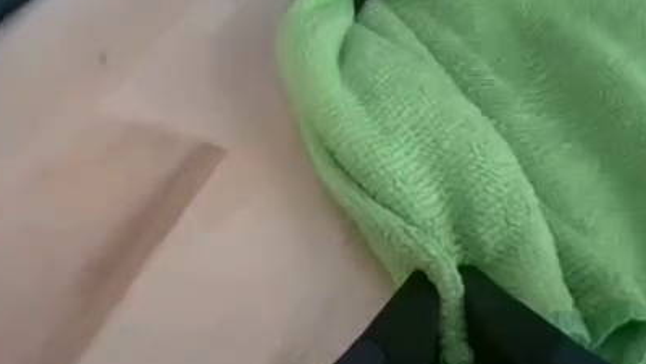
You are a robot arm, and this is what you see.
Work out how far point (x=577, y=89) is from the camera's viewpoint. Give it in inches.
5 inches.
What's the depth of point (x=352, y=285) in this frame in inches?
4 inches.
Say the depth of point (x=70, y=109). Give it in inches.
5 inches.
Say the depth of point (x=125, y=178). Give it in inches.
5 inches.
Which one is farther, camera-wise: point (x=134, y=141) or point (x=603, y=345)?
Point (x=134, y=141).
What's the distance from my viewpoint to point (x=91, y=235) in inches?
4 inches.
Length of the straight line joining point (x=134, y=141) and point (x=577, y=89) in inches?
4 inches.
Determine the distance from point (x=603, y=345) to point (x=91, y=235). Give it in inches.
4 inches.
